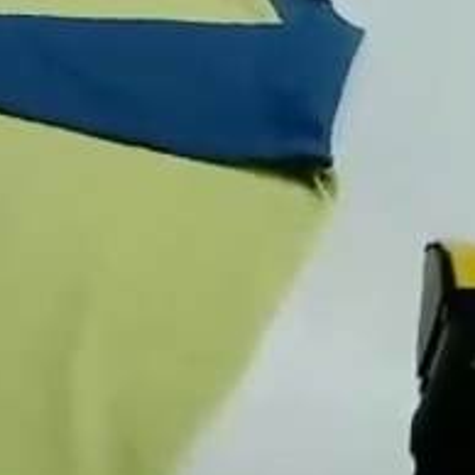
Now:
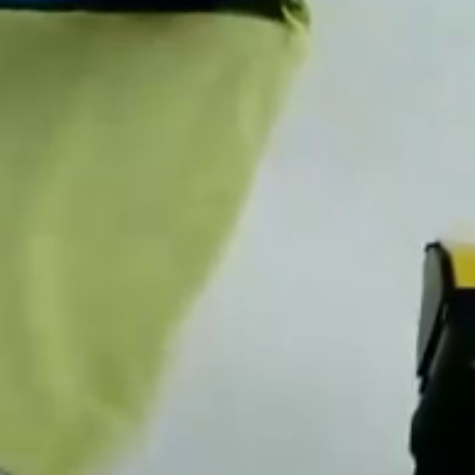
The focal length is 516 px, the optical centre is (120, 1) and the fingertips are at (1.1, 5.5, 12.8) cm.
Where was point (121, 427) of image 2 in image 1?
out of view
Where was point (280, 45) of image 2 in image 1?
[309, 212]
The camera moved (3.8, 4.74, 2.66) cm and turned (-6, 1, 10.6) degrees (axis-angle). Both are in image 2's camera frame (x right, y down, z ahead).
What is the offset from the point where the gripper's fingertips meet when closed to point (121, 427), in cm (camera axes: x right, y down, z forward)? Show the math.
Match in image 1: out of view, so can't triangulate
Depth by eye ≈ 12.5 cm
Right of the camera ≈ 0.0 cm
Down from the camera ≈ 13.8 cm
Offset = (right, down, depth) − fingertips = (0.0, 13.8, 12.5) − (1.1, 5.5, 12.8) = (-1.1, 8.3, -0.3) cm
Between the fingers? no
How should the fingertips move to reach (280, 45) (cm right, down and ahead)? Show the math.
Match in image 1: (309, 212)
Lens distortion: too large to triangulate
Depth by eye ≈ 24.3 cm
Right of the camera ≈ 7.8 cm
Down from the camera ≈ 2.2 cm
Offset = (right, down, depth) − fingertips = (7.8, 2.2, 24.3) − (1.1, 5.5, 12.8) = (6.7, -3.3, 11.5) cm
Between the fingers? no
